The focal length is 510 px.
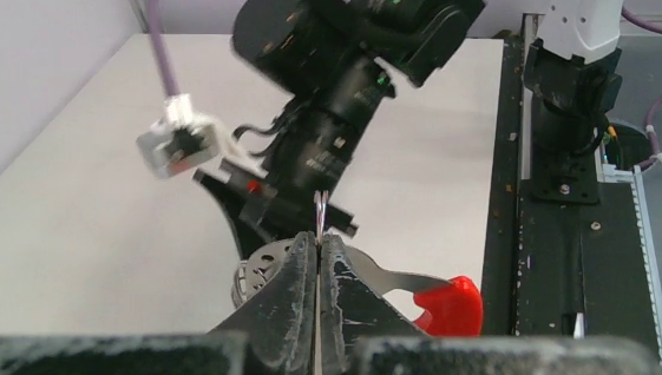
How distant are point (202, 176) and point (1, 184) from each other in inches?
21.13

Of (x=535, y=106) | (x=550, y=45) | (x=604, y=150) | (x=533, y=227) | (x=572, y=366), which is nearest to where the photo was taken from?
(x=572, y=366)

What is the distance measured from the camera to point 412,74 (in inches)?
13.57

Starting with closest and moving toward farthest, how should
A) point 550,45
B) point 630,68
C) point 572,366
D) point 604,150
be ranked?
point 572,366 → point 550,45 → point 604,150 → point 630,68

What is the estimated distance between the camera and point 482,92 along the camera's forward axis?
0.730m

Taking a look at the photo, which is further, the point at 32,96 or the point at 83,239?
the point at 32,96

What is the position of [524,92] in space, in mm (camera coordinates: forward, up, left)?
(710, 133, -271)

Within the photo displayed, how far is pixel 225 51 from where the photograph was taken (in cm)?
90.4

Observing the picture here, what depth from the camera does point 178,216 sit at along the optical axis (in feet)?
2.122

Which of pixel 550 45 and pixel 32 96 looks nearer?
pixel 550 45

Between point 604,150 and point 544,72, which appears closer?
point 544,72

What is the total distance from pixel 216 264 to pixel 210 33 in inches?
24.25

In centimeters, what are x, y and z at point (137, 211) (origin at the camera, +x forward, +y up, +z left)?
(66.2, -3.2, 25.4)

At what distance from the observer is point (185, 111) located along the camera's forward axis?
1.034 feet

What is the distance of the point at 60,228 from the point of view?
2.174 ft

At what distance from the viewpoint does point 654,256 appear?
507 mm

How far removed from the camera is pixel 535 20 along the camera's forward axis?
0.822m

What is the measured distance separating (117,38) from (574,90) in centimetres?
83.0

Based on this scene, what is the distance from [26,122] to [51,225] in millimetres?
234

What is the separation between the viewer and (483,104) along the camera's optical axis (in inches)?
28.07

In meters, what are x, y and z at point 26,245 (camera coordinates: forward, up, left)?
(0.649, -0.076, 0.395)

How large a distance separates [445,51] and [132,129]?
1.935 feet

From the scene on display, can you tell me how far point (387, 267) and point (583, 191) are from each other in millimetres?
236
